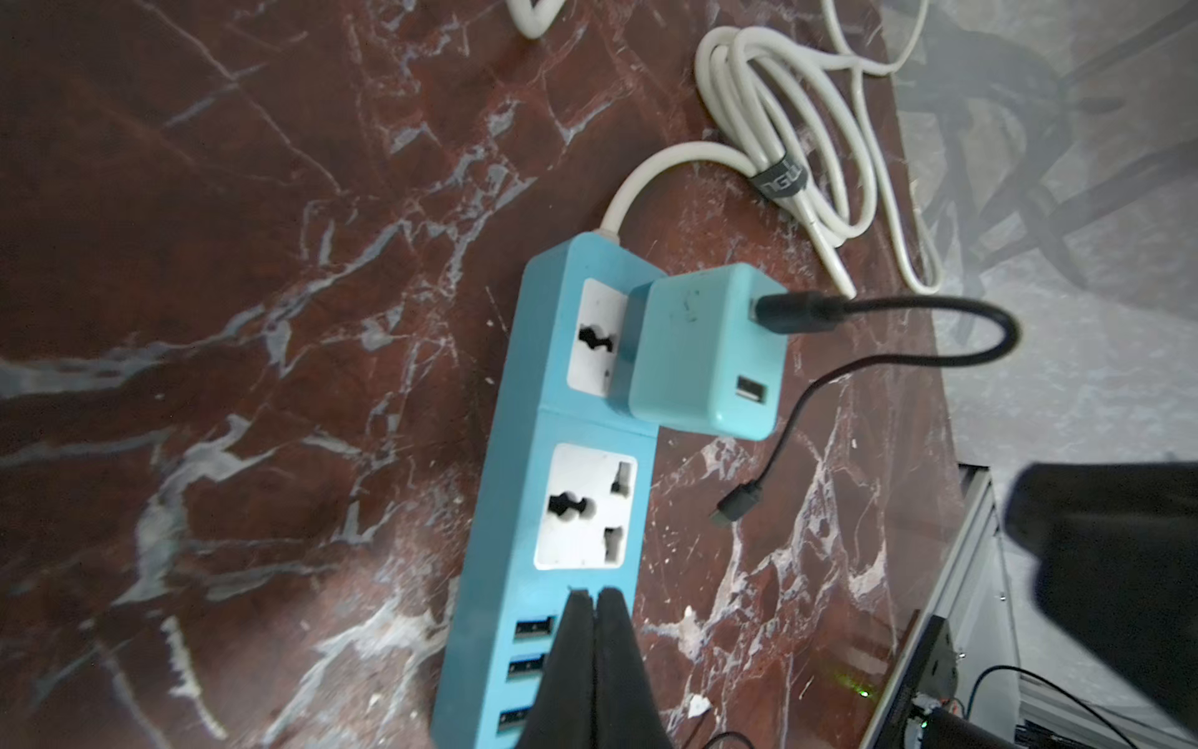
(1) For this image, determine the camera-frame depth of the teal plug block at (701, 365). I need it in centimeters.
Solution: The distance from the camera to the teal plug block at (701, 365) is 10.5 centimeters.
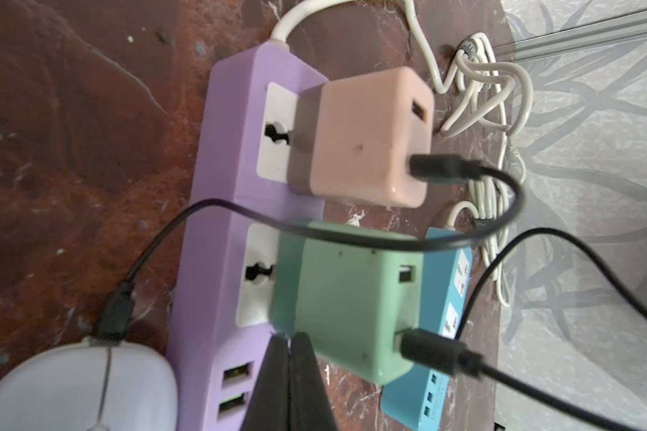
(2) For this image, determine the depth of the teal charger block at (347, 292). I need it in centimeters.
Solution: The distance from the camera to the teal charger block at (347, 292) is 9.2 centimeters.
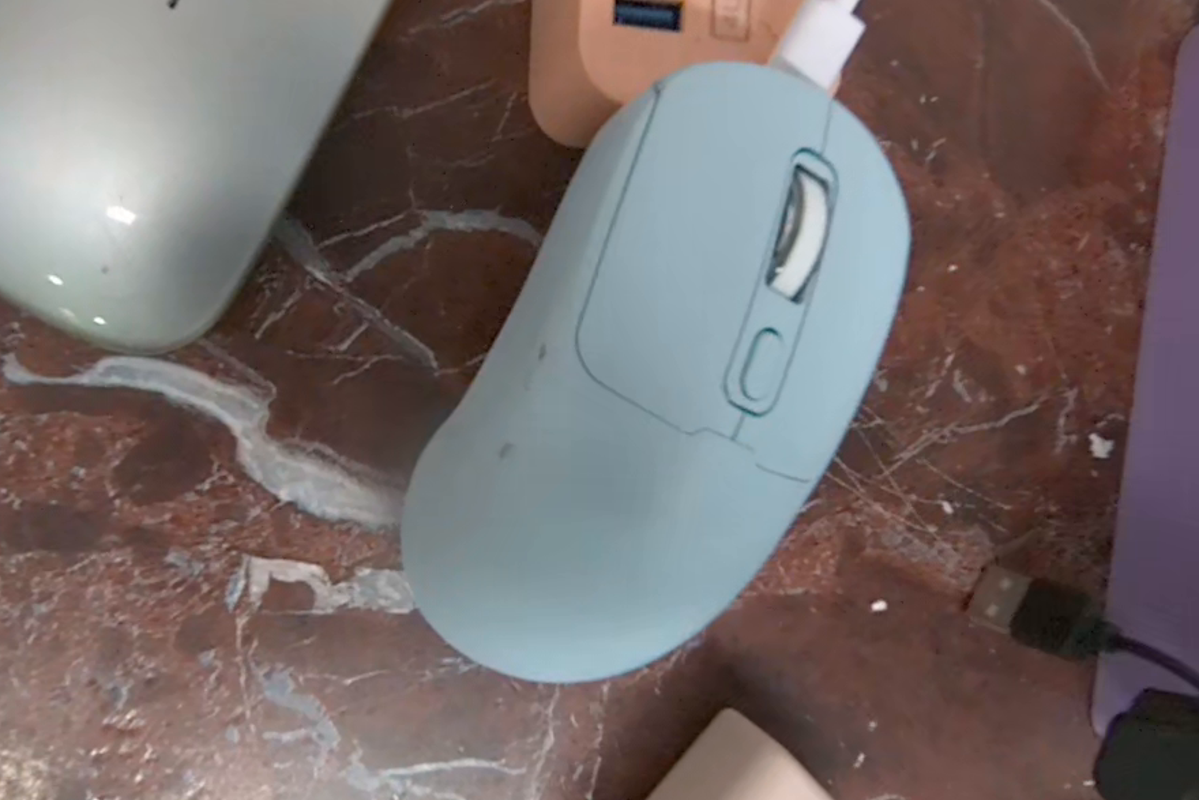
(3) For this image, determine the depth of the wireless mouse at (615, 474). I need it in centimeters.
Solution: The distance from the camera to the wireless mouse at (615, 474) is 13.6 centimeters.
